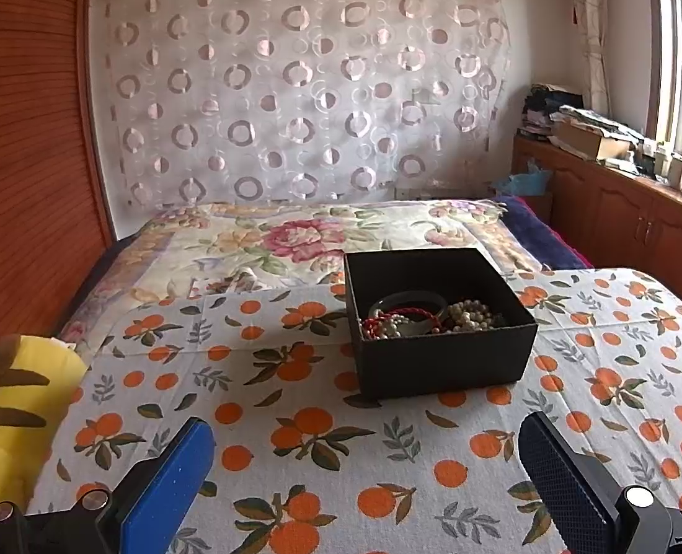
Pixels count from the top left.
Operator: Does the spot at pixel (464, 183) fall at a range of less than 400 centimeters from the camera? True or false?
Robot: true
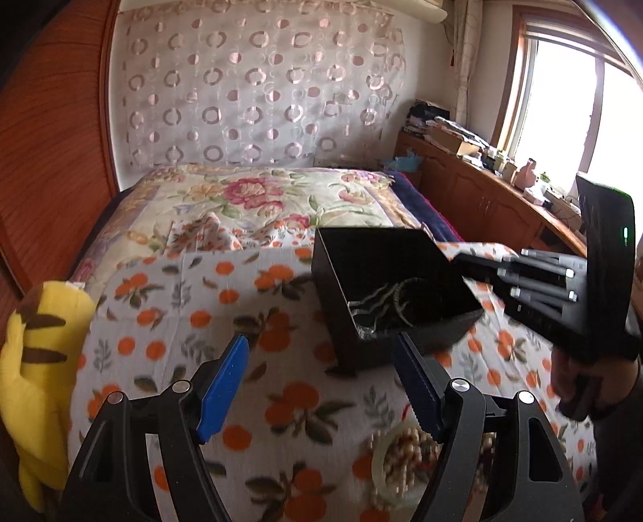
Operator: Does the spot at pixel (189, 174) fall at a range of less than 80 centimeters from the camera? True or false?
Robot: false
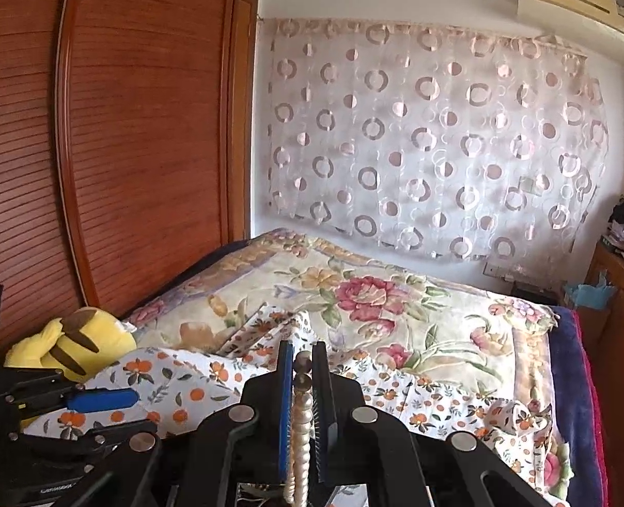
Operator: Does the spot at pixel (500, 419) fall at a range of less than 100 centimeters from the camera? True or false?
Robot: true
